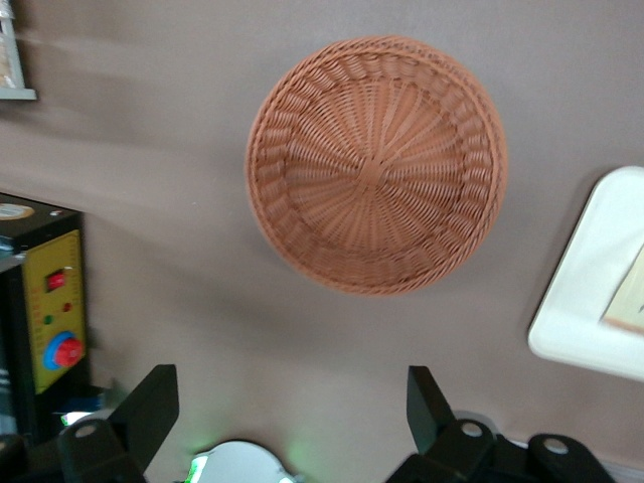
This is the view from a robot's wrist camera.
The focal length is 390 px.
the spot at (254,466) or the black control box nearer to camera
black control box
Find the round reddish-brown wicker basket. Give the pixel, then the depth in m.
(376,163), 0.47 meters
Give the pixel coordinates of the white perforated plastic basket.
Not found.
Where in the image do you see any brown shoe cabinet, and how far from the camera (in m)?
No brown shoe cabinet in view.
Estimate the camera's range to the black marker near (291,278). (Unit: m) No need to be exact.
No black marker in this image.
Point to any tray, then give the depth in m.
(589,282), 0.50 meters
